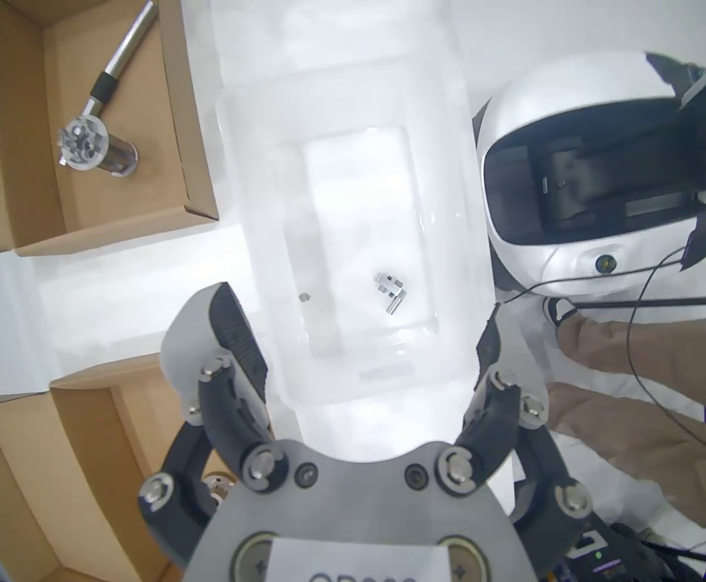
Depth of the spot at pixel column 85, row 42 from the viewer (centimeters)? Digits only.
28.5

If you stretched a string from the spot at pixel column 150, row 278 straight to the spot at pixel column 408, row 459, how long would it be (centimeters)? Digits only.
37.8

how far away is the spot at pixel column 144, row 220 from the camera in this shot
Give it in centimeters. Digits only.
25.1

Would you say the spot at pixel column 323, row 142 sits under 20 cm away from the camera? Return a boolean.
False

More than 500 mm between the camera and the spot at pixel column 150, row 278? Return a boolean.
False

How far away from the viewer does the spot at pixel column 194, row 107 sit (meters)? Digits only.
0.300

